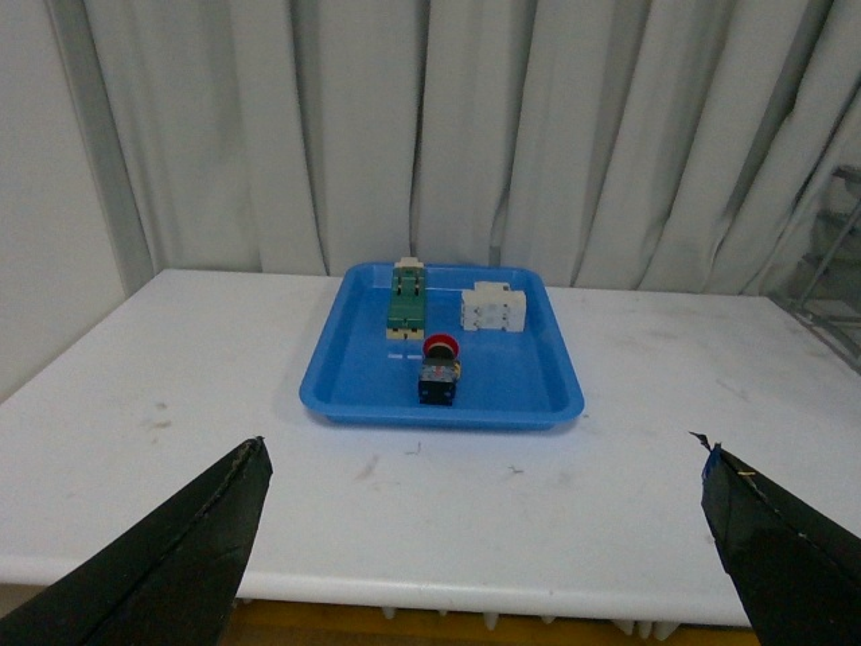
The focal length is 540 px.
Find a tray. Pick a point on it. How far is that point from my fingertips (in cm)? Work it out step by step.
Where the fingertips would meet: at (477, 444), depth ≈ 10.2 cm
Tray: at (351, 390), depth ≈ 53.6 cm
Forward = object depth - fingertip depth = 53.6 - 10.2 = 43.4 cm
Right of the fingertips ≈ -8.7 cm
Down from the fingertips ≈ 3.8 cm
Total distance = sqrt(forward^2 + right^2 + down^2) = sqrt(43.4^2 + (-8.7)^2 + 3.8^2) = 44.4 cm
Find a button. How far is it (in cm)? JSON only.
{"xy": [437, 370], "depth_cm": 51.2}
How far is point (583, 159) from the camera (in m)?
0.636
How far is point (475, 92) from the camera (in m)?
0.595
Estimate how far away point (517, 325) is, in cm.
63.3
